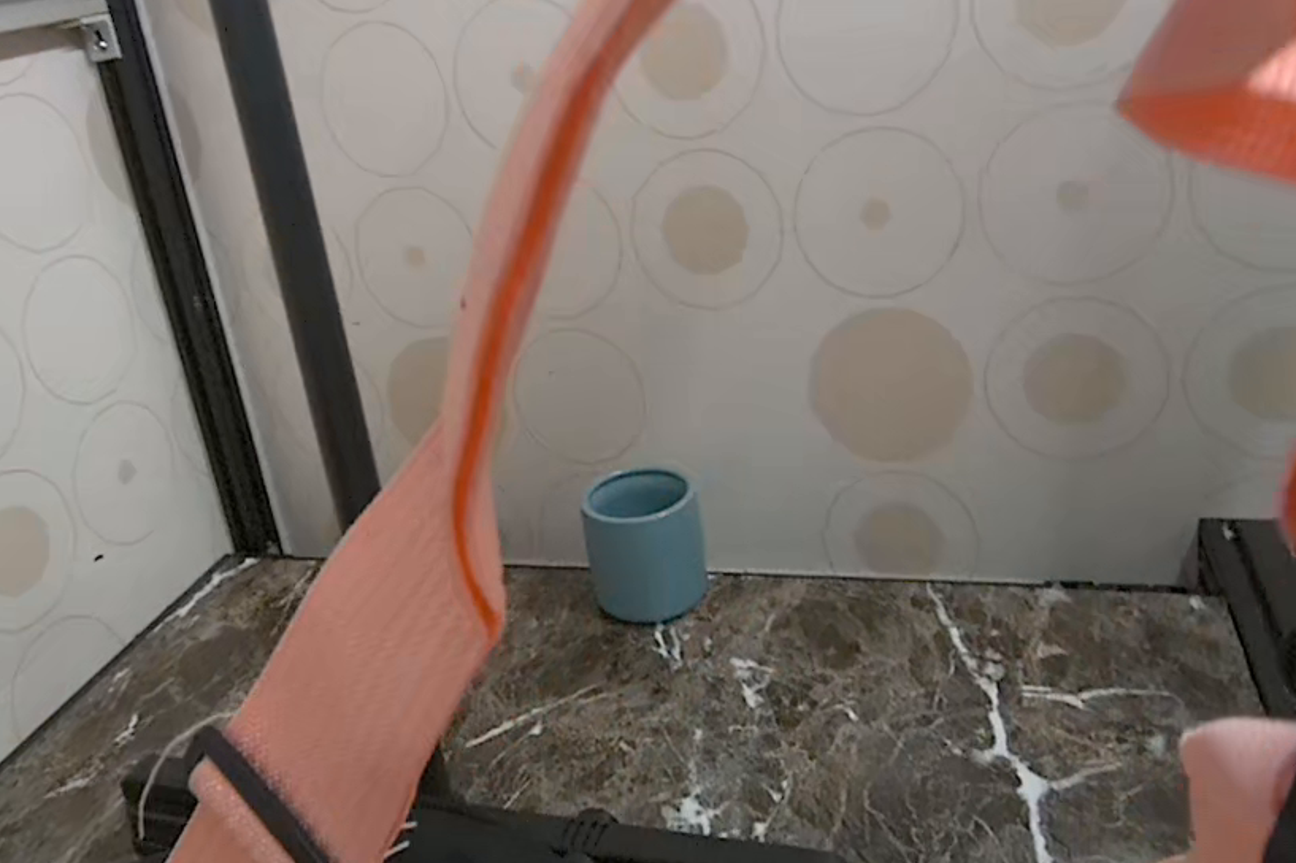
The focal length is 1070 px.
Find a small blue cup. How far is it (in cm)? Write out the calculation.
Pixel: (643, 543)
Edges: (586, 555), (703, 538)
Size in the image = sqrt((703 - 586)**2 + (555 - 538)**2) = 118 px
True size ~ 7.5 cm
Depth = focal length * true size / size in the image = 1070 * 7.5 / 118 = 68.0 cm
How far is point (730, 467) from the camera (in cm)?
78.4
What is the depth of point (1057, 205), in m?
0.644
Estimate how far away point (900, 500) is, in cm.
74.6
